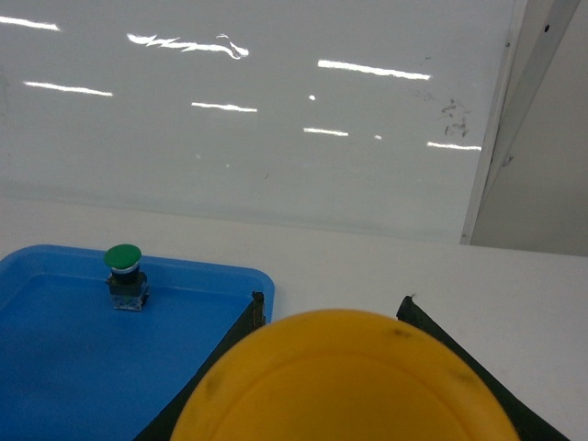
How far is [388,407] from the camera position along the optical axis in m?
0.064

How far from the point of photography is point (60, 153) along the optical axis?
599 millimetres

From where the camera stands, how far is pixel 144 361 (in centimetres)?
38.4

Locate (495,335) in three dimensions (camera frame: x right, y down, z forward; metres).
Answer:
(0.257, 0.138, 0.483)

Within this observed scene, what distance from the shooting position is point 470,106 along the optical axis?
0.601 metres

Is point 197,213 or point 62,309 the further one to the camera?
point 197,213

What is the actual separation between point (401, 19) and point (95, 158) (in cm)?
53.3

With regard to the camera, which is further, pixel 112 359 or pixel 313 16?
pixel 313 16

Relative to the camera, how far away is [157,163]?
0.606 metres

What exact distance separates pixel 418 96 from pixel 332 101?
0.460 feet

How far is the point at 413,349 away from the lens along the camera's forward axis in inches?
3.27

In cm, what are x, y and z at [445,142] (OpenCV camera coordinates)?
(24.2, -14.8, 61.5)

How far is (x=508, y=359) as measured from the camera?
45.4 cm

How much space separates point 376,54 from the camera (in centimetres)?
56.8

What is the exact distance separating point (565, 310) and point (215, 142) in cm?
59.1

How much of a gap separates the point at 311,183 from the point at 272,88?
0.536ft

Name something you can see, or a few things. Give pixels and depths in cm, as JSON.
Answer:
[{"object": "yellow button", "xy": [340, 386], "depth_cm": 6.8}, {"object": "tray", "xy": [56, 349], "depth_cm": 38.3}]

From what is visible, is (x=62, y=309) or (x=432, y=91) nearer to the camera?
(x=62, y=309)
